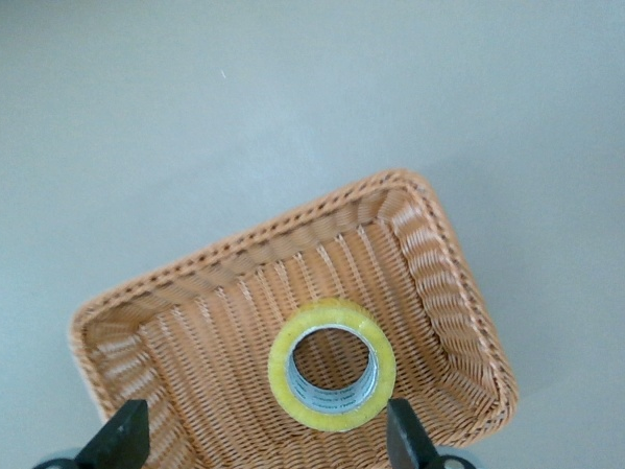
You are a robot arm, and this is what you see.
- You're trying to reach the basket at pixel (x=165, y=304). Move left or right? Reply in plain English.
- Going by the photo, left.
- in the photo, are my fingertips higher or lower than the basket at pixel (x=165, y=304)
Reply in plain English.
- In the photo, the fingertips appear lower than the basket at pixel (x=165, y=304).
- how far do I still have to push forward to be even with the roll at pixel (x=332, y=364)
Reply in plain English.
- 23.6 centimetres forward.
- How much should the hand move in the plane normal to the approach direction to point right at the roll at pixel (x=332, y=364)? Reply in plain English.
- It's 4.8 centimetres right and 6.8 centimetres down in the gripper's frame.
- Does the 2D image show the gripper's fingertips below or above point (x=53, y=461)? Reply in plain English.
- The gripper's fingertips appear above point (x=53, y=461) in the 2D image.
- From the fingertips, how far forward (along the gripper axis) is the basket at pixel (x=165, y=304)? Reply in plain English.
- 22.9 centimetres forward.
